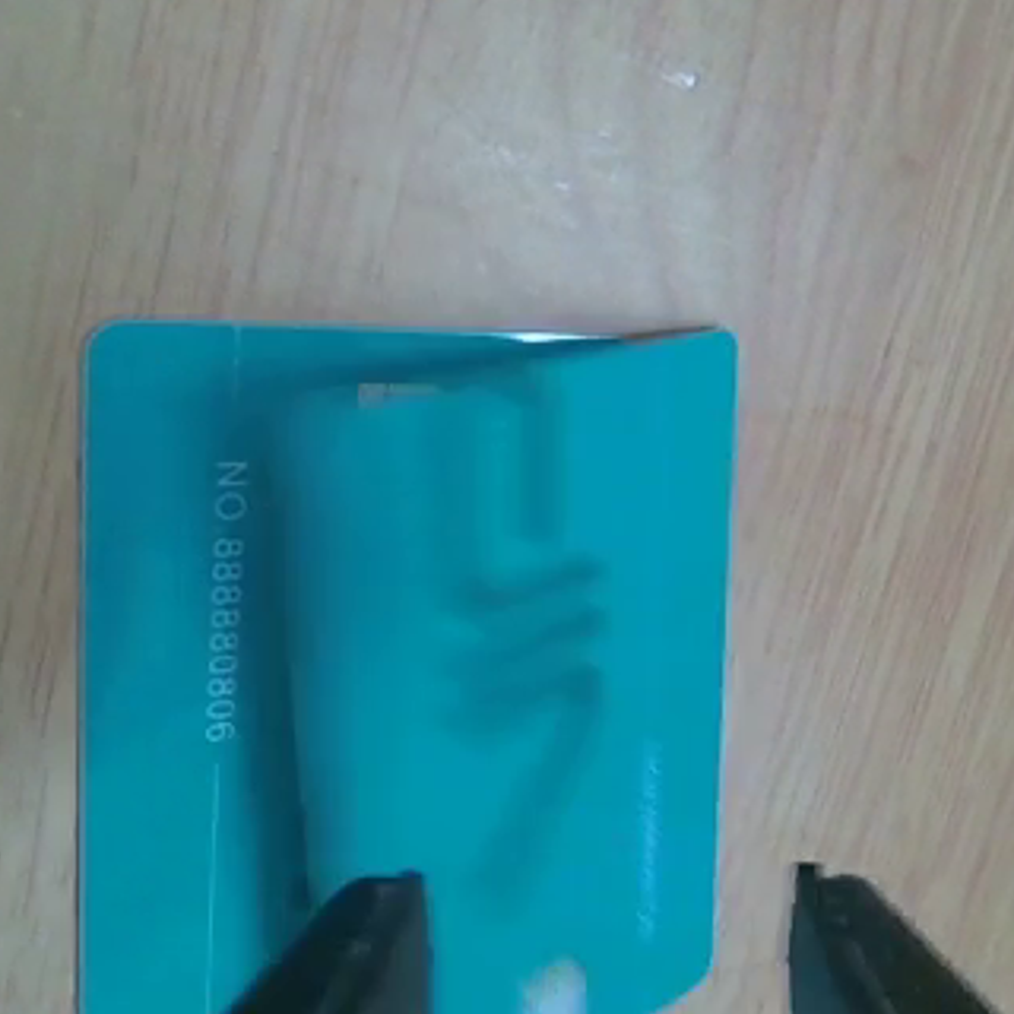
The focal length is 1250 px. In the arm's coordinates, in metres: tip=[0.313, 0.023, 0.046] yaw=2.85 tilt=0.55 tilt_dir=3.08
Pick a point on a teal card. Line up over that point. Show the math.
Teal card: pixel (502, 524)
Where the gripper would land: (419, 732)
Offset right in the image ≈ 0.010 m
Offset up in the image ≈ 0.021 m
Image right, in the arm's axes = (cos(yaw), sin(yaw)) = (cos(2.85), sin(2.85)) = (-0.958, 0.287)
Image up, in the arm's axes = (-sin(yaw), cos(yaw)) = (-0.287, -0.958)
Move = offset right · image right + offset up · image up = 0.010 · (-0.958, 0.287) + 0.021 · (-0.287, -0.958) = (-0.016, -0.017) m
Goal = tip + move = (0.313, 0.023) + (-0.016, -0.017) = (0.297, 0.006) m
Length of the move = √((-0.016)² + (-0.017)²) = 0.023 m
Lined up before the move (within 0.02 m)? 0.023 ≥ 0.02, so no
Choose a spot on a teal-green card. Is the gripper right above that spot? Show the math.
Teal-green card: pixel (404, 571)
Where the gripper would land: (419, 732)
Offset right in the image ≈ 0.000 m
Offset up in the image ≈ 0.018 m
Image right, in the arm's axes = (cos(yaw), sin(yaw)) = (cos(2.85), sin(2.85)) = (-0.958, 0.287)
Image up, in the arm's axes = (-sin(yaw), cos(yaw)) = (-0.287, -0.958)
Move = offset right · image right + offset up · image up = 0.000 · (-0.958, 0.287) + 0.018 · (-0.287, -0.958) = (-0.005, -0.017) m
Goal = tip + move = (0.313, 0.023) + (-0.005, -0.017) = (0.308, 0.006) m
Length of the move = √((-0.005)² + (-0.017)²) = 0.018 m
Lined up (within 0.02 m)? 0.018 < 0.02, so yes
